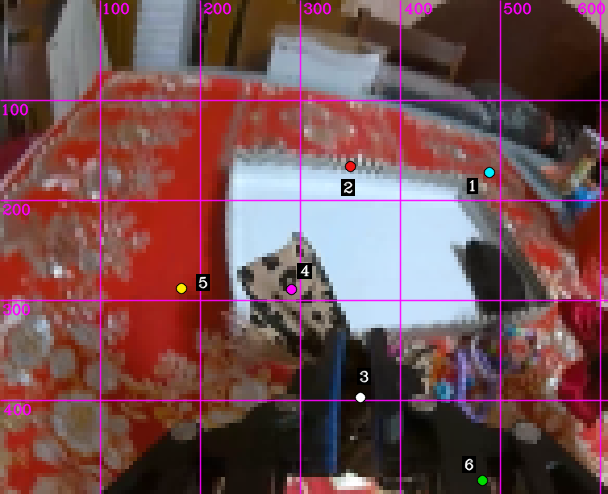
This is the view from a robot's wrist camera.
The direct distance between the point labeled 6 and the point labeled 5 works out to 26.1 cm.
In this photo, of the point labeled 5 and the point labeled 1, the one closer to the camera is the point labeled 5.
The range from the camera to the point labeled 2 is 39.6 cm.
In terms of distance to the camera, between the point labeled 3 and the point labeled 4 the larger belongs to the point labeled 4.
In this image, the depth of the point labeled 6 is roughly 4.5 cm.
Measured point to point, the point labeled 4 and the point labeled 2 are 28.5 cm apart.
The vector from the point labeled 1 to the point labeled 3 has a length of 60.5 cm.
